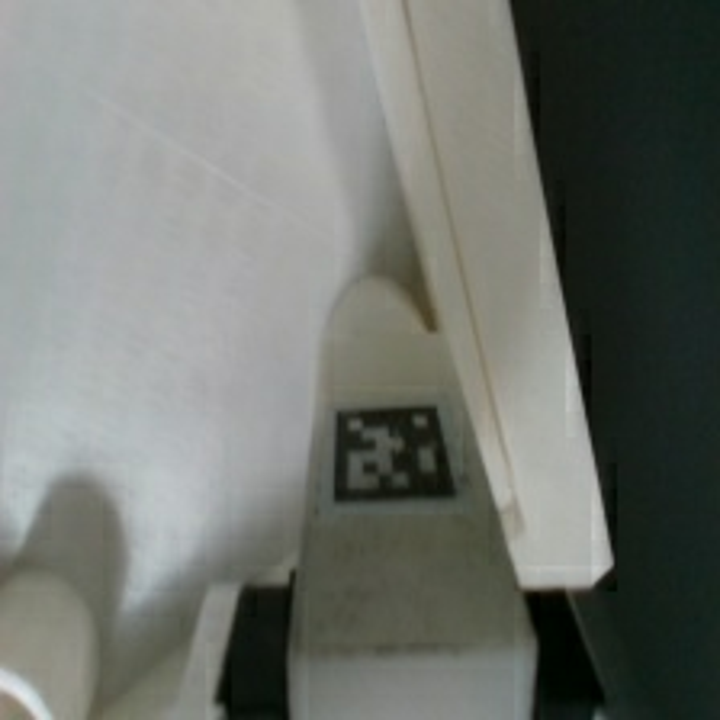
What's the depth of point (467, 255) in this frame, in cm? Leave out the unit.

11.8

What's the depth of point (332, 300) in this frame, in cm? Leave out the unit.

14.4

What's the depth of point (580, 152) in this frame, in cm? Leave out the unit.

14.4

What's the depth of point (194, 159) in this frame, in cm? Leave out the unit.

13.4

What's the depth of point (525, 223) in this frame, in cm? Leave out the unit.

11.7

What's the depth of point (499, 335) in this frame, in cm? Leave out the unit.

12.3

